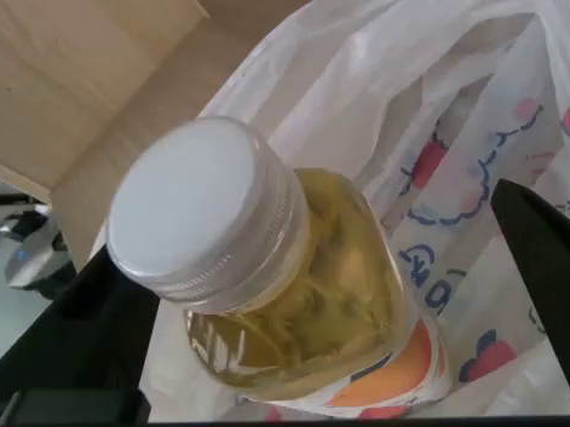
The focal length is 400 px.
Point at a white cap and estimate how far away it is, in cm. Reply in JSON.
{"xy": [208, 223], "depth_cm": 6.8}
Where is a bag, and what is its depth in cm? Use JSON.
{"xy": [433, 97], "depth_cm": 27.1}
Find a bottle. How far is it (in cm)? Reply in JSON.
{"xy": [246, 236], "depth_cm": 6.7}
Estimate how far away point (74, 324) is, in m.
0.072
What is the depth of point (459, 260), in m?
0.222
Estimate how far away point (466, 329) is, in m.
0.203
